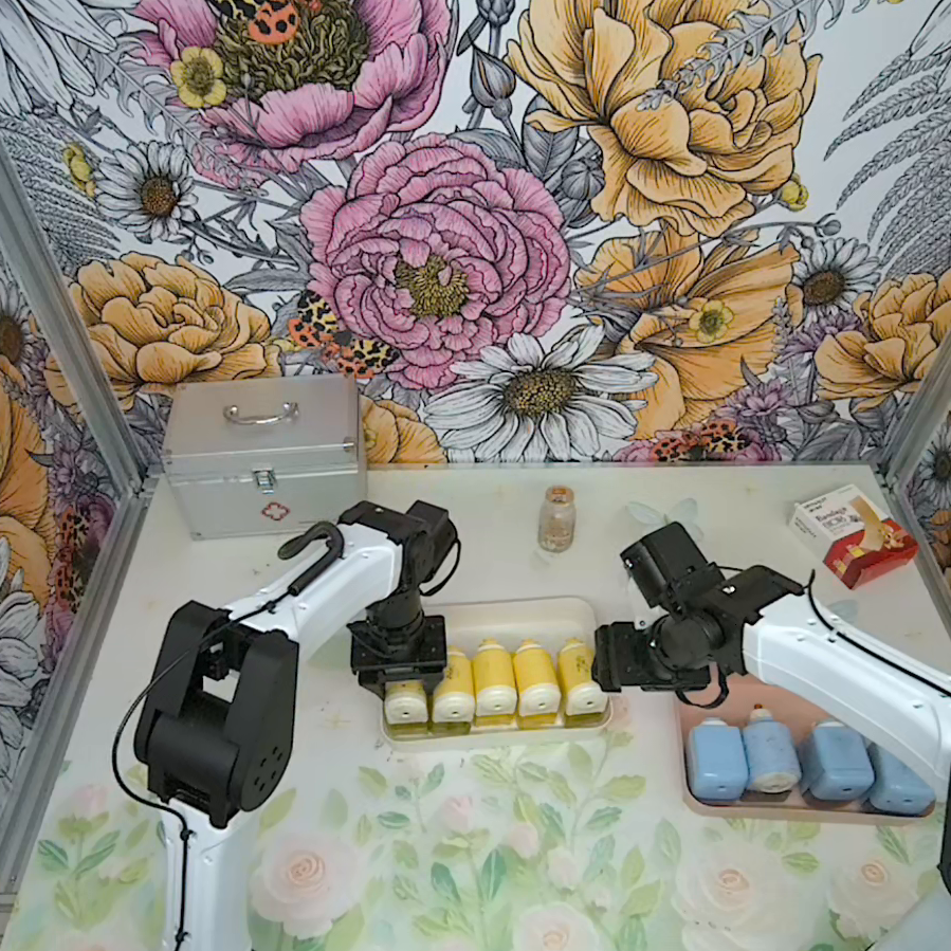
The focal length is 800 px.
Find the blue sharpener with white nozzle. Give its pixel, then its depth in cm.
(771, 759), 84.6 cm
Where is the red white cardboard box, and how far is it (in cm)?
(862, 546), 109.4 cm
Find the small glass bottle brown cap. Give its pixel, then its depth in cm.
(556, 531), 111.8 cm
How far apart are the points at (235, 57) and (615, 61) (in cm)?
39.6
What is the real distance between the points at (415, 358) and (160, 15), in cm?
47.7
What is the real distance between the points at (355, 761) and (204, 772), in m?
0.41
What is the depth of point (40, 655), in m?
1.03
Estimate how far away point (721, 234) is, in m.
0.99
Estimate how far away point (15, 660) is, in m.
0.97
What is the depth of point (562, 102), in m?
0.87
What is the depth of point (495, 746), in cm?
94.9
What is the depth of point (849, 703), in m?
0.55
